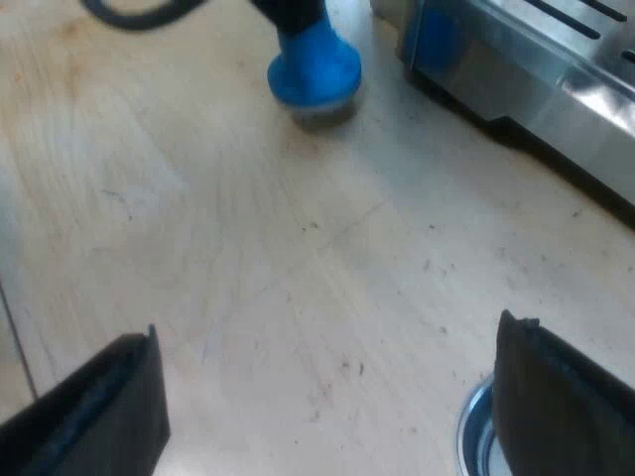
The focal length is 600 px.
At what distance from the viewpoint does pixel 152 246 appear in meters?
0.309

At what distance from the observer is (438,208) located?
0.946 feet

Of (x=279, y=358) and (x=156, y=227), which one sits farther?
(x=156, y=227)

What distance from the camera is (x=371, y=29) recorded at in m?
0.372

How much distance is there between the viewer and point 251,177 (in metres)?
0.323

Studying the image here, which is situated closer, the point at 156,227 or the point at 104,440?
the point at 104,440

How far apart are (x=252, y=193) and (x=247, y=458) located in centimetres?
13.6

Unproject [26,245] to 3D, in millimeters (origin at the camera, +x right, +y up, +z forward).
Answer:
(-160, 2, 325)

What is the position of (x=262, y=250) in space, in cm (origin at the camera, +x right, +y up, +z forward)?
(-3.1, -0.1, 29.5)

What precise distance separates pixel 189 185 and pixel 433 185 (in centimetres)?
13.0

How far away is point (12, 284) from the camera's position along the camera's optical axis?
1.024ft

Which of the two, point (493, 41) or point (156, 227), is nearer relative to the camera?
point (493, 41)

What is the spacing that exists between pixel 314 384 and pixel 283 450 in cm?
2.9

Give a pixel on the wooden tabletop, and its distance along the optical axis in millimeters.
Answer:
(248, 248), 297 millimeters

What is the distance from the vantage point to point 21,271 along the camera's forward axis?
31.6 cm

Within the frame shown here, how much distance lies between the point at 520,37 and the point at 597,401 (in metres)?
0.219

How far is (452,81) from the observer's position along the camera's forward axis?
300mm

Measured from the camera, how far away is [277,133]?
33.8cm
